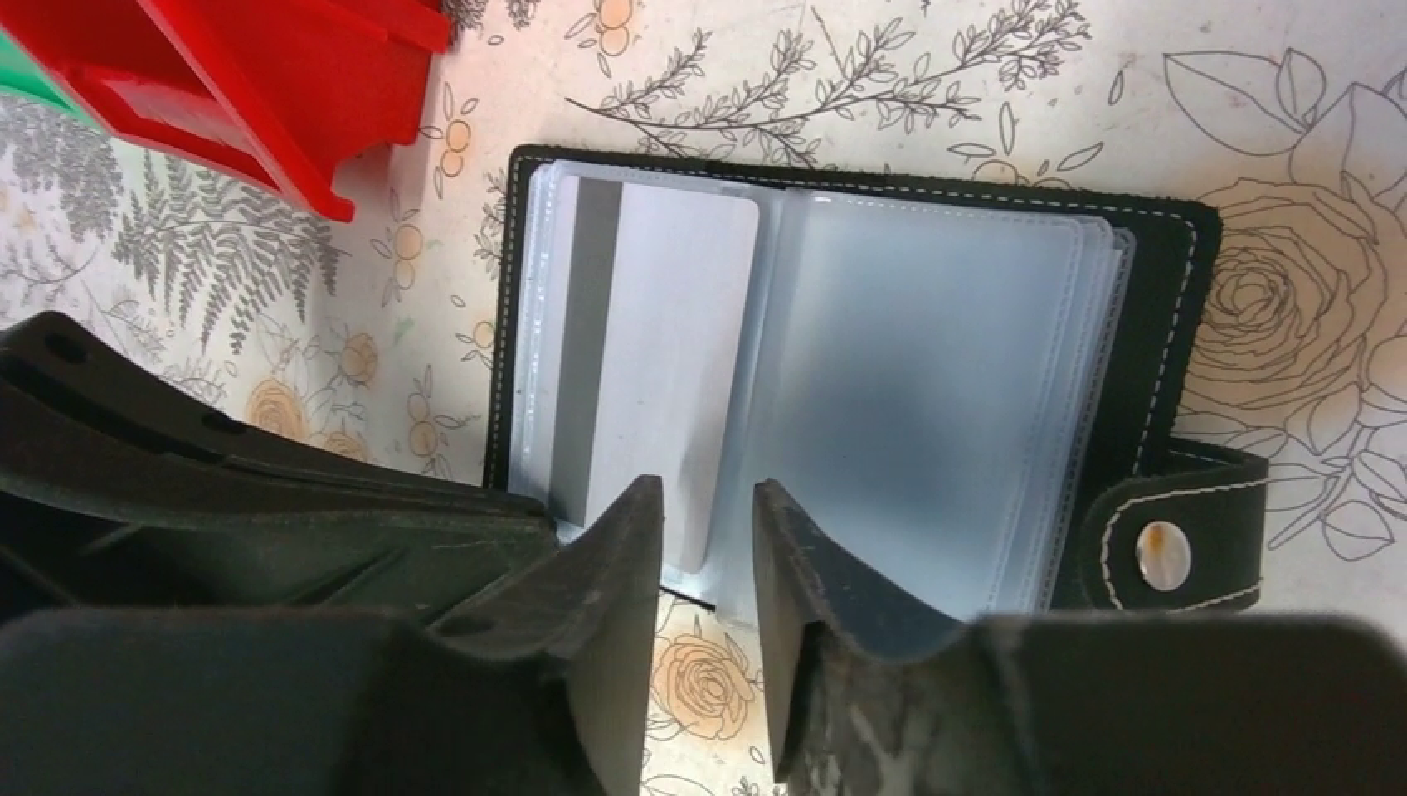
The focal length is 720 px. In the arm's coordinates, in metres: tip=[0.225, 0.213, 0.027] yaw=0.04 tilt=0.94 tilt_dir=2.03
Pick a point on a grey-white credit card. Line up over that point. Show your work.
Grey-white credit card: at (672, 355)
Spot straight below the gripper: (737, 485)
Offset right in the picture ≈ -0.016 m
Offset up in the picture ≈ 0.030 m
Picture right, in the arm's axes = (cos(yaw), sin(yaw)) = (cos(0.04), sin(0.04)) = (0.999, 0.040)
Picture up, in the arm's axes = (-sin(yaw), cos(yaw)) = (-0.040, 0.999)
Move = offset right × picture right + offset up × picture up = -0.016 × (0.999, 0.040) + 0.030 × (-0.040, 0.999) = (-0.017, 0.029) m
New position = tip + move = (0.225, 0.213) + (-0.017, 0.029) = (0.208, 0.242) m
Length of the move = √((-0.017)² + 0.029²) = 0.034 m
Lined up before the move (within 0.02 m)? 0.034 ≥ 0.02, so no
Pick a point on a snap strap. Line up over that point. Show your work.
Snap strap: at (1168, 538)
Spot straight below the gripper: (737, 485)
Offset right in the picture ≈ 0.081 m
Offset up in the picture ≈ 0.001 m
Picture right, in the arm's axes = (cos(yaw), sin(yaw)) = (cos(0.04), sin(0.04)) = (0.999, 0.040)
Picture up, in the arm's axes = (-sin(yaw), cos(yaw)) = (-0.040, 0.999)
Move = offset right × picture right + offset up × picture up = 0.081 × (0.999, 0.040) + 0.001 × (-0.040, 0.999) = (0.081, 0.004) m
New position = tip + move = (0.225, 0.213) + (0.081, 0.004) = (0.306, 0.217) m
Length of the move = √(0.081² + 0.004²) = 0.081 m
Lined up before the move (within 0.02 m)? 0.081 ≥ 0.02, so no
